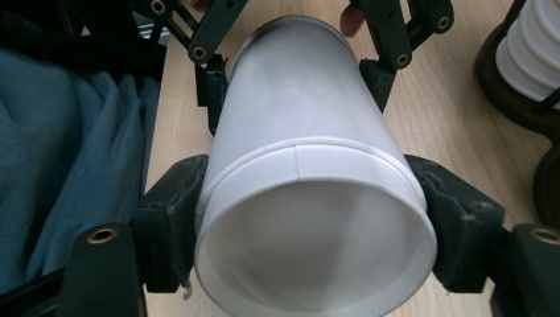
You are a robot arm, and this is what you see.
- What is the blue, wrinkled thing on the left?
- Cloth
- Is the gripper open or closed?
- Partly open, around white cups
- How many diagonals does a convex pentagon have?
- A convex pentagon has five diagonals.
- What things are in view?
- White cups, black gripper fingers, a wooden-looking surface, blue cloth, a ribbed white object in a dark holder, and fingertips.
- Which one's nearer, the outer cup seen at (x=311, y=218) or pixel (x=134, y=197)?
- the outer cup seen at (x=311, y=218)
